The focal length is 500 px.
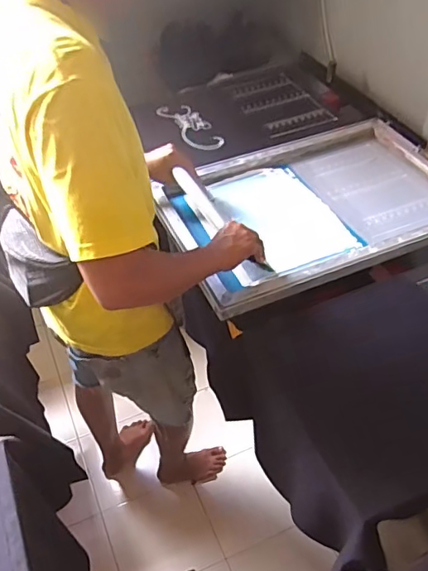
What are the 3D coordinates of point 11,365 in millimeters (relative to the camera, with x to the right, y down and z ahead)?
(-448, 185, 1121)

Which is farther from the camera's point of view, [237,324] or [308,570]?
[308,570]

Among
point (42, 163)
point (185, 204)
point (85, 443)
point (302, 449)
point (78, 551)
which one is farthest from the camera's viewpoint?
point (85, 443)

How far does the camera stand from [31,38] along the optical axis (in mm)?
831

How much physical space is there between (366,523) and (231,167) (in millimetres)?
951

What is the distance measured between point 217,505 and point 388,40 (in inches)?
60.23

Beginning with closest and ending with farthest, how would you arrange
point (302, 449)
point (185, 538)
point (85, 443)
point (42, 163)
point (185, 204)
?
point (42, 163) < point (302, 449) < point (185, 204) < point (185, 538) < point (85, 443)

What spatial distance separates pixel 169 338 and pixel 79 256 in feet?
1.399

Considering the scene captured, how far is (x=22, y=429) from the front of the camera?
90.6cm

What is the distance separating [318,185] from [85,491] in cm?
124.6

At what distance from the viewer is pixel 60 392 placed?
6.629 ft

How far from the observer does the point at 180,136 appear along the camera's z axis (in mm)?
1551

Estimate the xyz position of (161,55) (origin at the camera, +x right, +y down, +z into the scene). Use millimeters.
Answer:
(-177, -773, 1915)

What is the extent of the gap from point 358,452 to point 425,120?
106.4 cm

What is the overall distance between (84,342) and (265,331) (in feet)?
1.232

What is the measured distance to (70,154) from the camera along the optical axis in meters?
0.679

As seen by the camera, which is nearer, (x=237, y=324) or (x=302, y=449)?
(x=302, y=449)

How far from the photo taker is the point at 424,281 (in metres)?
1.024

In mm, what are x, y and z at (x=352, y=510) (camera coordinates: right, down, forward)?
(204, 333, 686)

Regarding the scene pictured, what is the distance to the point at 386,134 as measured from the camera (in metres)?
1.420

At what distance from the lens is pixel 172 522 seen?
1.610m

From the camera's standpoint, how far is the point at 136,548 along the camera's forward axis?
1553mm

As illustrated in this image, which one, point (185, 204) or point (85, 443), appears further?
point (85, 443)
